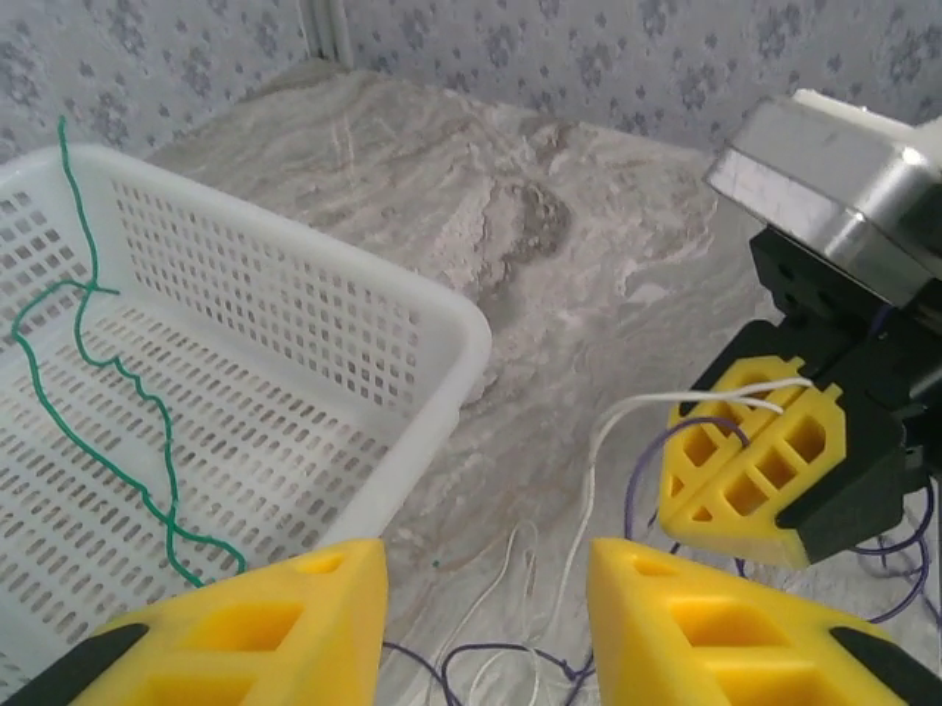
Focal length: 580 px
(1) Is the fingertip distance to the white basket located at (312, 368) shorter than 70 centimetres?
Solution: yes
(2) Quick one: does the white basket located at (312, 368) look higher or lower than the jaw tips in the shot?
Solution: higher
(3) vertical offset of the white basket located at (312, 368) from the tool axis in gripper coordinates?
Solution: 9.5 centimetres down
